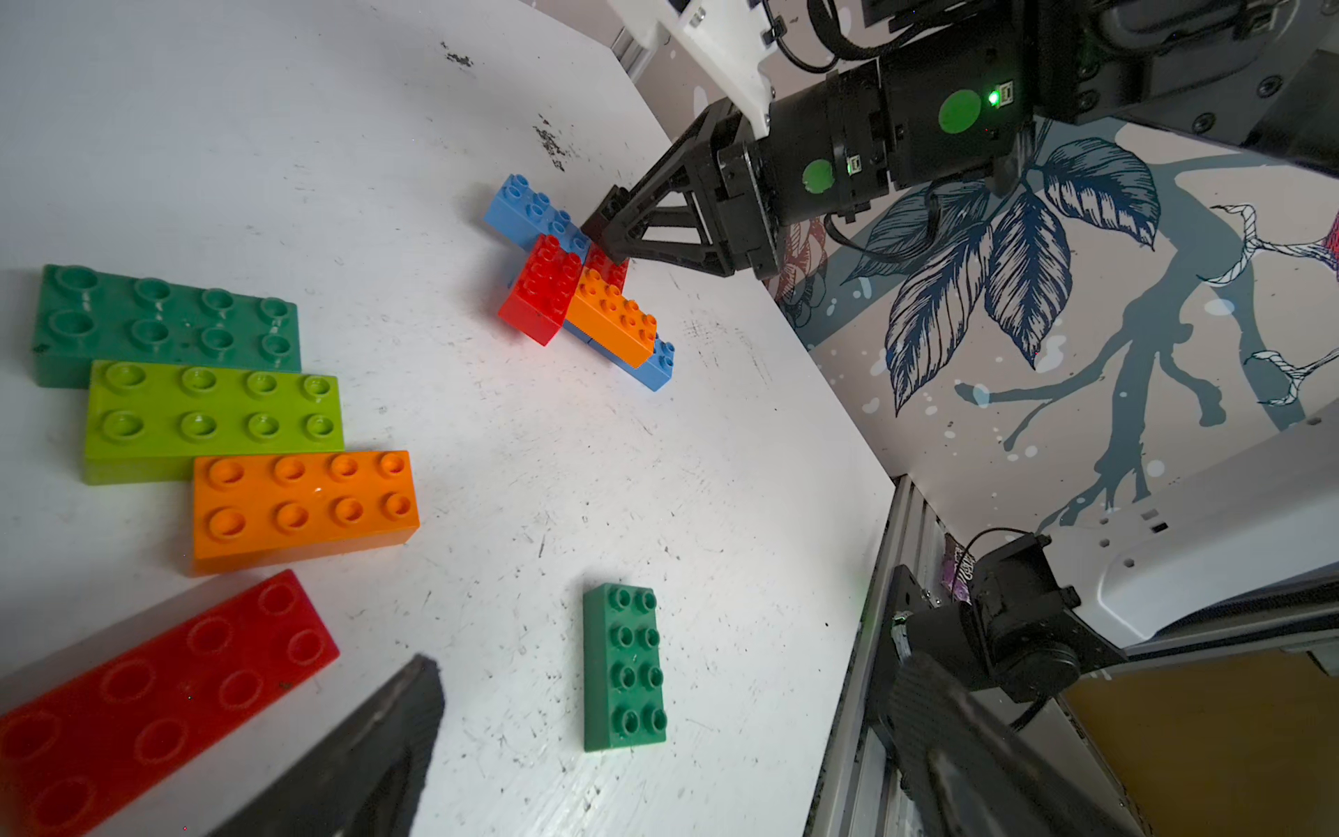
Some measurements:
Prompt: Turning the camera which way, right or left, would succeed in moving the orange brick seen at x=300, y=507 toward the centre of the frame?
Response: left

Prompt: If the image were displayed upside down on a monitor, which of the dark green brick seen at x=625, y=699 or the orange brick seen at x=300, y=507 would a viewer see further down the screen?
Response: the orange brick

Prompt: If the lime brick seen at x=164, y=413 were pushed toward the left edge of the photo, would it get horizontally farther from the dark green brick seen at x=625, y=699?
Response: yes

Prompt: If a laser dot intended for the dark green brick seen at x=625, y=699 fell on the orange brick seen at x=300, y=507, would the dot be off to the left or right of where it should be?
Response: left

